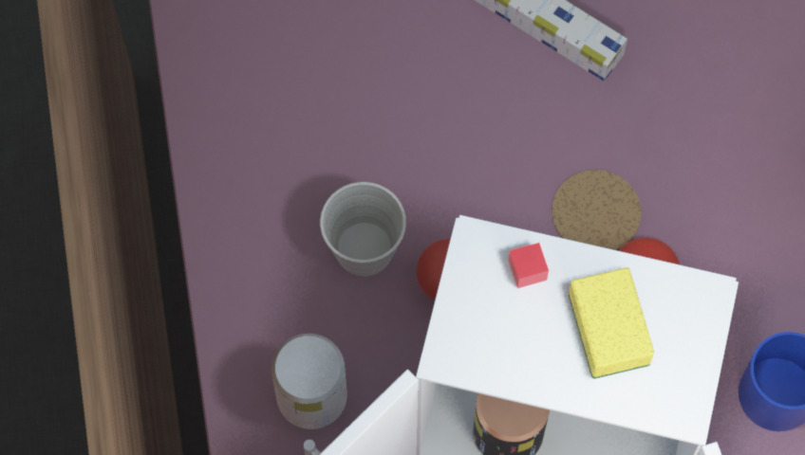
The photo places the coaster at (596, 209) at a depth of 8 feet.
The estimated distance from the cup at (363, 227) to the can at (508, 427) is 1 foot.
From where the picture was taken, the can at (508, 427) is about 7 feet away.
The distance between the lens and the cup at (363, 227) is 8 feet.
